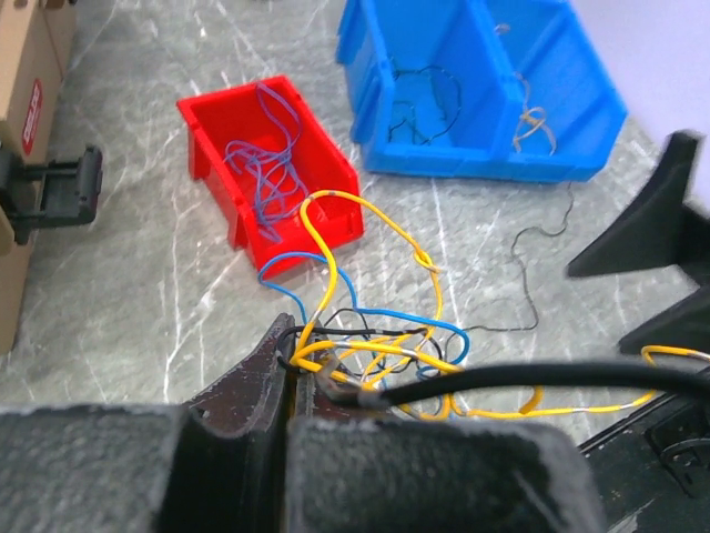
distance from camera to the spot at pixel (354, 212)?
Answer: That's 47.1 centimeters.
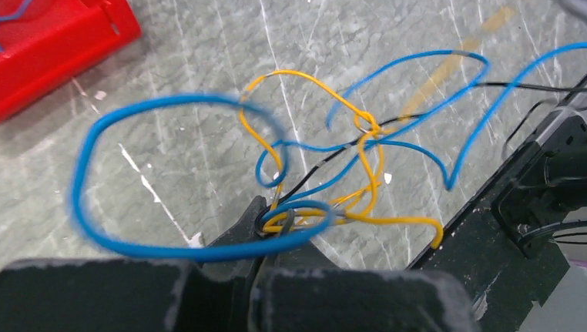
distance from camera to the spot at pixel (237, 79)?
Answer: That's 27.2 centimeters.
